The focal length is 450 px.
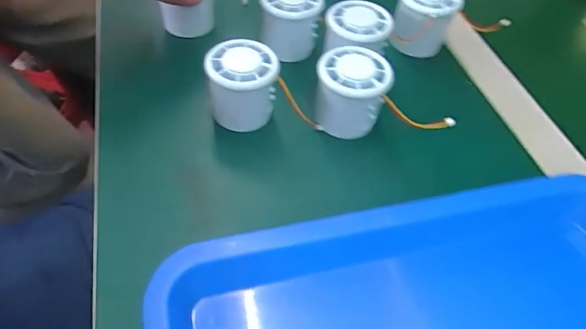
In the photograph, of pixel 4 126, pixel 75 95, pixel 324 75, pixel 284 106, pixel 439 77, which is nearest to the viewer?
pixel 324 75

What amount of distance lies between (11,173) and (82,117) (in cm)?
35.1

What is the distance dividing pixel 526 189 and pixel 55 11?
33.12 inches

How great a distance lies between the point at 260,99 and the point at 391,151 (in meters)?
0.121

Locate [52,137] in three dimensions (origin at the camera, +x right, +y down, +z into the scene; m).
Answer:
(-0.444, -0.049, 0.803)

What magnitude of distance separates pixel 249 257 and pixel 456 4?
308mm

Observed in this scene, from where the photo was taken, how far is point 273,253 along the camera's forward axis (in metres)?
0.285

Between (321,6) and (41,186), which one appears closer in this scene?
(321,6)

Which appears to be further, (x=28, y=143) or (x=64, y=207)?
(x=28, y=143)

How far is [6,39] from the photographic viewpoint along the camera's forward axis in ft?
2.714

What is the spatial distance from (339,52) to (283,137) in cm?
8.4

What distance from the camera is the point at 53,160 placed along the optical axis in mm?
806

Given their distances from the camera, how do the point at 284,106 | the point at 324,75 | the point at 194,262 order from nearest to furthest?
the point at 194,262
the point at 324,75
the point at 284,106

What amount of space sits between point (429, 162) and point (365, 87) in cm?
9.3

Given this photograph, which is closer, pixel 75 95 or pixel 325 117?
pixel 325 117

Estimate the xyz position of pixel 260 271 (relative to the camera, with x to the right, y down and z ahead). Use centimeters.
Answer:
(-2.1, 6.8, 28.7)

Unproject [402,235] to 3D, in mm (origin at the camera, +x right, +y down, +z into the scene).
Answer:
(72, 47, 305)

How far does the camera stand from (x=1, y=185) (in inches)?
32.49

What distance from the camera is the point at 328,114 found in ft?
1.222

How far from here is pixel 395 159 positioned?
1.275ft

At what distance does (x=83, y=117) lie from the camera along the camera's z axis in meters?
1.129

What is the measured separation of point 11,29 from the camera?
816 millimetres

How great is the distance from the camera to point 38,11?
0.812 m
